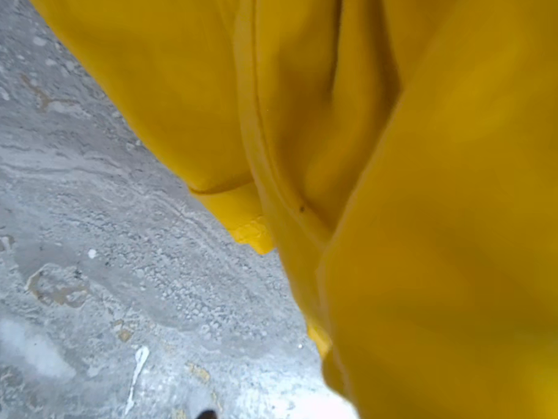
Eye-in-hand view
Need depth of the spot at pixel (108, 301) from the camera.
Somewhere near 18 cm.

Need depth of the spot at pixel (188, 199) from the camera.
Somewhere near 18 cm.

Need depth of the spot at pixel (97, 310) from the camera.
Somewhere near 18 cm.

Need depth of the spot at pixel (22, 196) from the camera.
Somewhere near 18 cm.

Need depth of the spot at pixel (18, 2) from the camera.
Somewhere near 17 cm.

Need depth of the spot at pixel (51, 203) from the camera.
Somewhere near 18 cm.

